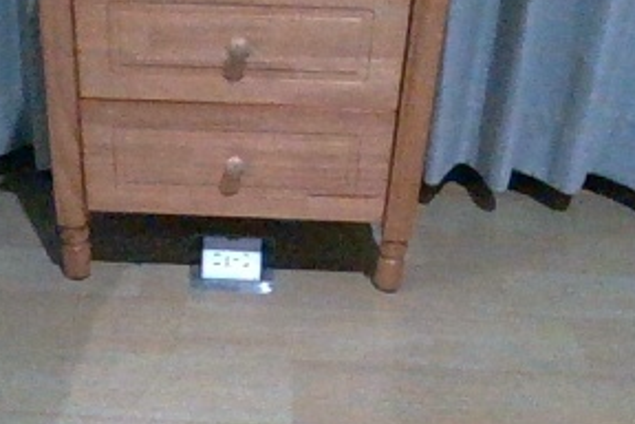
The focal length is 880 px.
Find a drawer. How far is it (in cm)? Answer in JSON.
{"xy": [159, 34], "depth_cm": 98.5}
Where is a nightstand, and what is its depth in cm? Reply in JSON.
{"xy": [243, 23], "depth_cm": 97.5}
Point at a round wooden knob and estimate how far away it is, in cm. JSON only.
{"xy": [234, 171], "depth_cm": 105.8}
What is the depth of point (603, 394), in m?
1.00
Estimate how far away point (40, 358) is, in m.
1.03
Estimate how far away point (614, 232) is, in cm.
134.6
